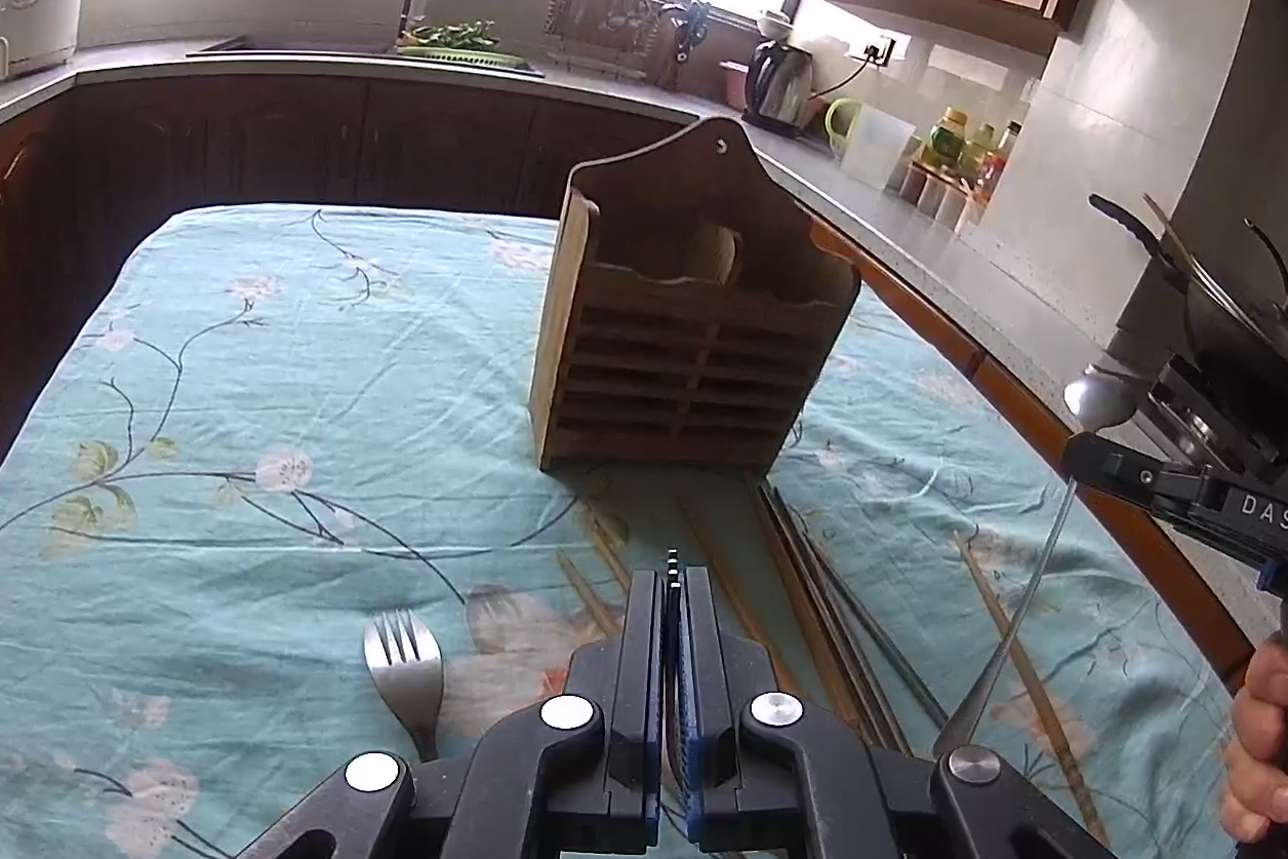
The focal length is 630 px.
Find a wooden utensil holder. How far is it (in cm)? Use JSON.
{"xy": [691, 329], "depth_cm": 30.5}
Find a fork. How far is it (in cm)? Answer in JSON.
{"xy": [404, 668], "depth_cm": 20.3}
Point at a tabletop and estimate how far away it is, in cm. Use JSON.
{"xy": [250, 381], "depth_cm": 30.6}
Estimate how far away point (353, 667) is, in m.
0.21
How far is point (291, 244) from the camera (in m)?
0.44
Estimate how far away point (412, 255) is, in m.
0.48
